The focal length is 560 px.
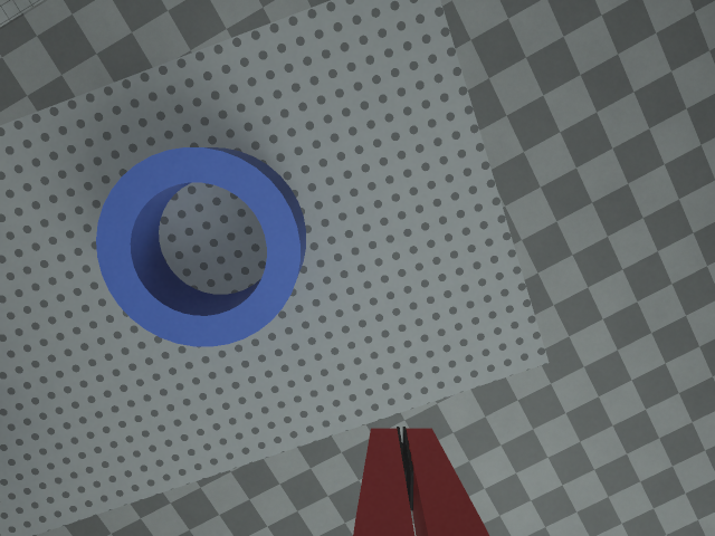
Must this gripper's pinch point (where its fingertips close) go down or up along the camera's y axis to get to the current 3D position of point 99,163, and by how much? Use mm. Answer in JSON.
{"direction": "up", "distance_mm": 107}

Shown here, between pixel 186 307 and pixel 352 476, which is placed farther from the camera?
pixel 352 476

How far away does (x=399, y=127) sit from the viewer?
0.346 metres

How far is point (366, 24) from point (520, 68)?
97 mm

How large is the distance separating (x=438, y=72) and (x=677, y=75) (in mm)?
148

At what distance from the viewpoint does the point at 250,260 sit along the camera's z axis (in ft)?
1.188

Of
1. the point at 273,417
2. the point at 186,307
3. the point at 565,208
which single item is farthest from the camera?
the point at 273,417

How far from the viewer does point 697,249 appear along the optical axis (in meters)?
0.367

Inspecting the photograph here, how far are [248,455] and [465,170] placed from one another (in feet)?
0.803

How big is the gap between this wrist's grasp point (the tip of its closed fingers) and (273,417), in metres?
0.269

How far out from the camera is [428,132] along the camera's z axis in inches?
13.67

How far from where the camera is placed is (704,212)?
362mm

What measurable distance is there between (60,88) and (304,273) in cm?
18.6

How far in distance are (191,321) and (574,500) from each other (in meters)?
0.301

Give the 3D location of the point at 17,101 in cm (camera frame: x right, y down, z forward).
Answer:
(-20.7, -10.2, 33.9)

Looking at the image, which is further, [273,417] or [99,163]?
[273,417]

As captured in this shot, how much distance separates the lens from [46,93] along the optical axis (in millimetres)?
338

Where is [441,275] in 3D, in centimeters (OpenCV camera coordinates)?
(5.6, 0.5, 36.7)

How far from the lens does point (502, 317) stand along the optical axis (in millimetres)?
374

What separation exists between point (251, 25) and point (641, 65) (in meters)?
0.239

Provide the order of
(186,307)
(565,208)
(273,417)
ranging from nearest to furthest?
1. (186,307)
2. (565,208)
3. (273,417)

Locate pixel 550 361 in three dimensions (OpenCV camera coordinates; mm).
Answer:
(132, 64, 381)

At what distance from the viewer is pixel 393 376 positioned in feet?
1.250

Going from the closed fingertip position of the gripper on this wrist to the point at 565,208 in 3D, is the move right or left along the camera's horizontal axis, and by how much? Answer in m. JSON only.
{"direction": "right", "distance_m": 0.124}

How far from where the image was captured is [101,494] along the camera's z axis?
39.5 cm

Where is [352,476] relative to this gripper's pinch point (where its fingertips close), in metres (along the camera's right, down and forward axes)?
(-0.014, 0.107, 0.264)

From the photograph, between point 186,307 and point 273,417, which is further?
point 273,417
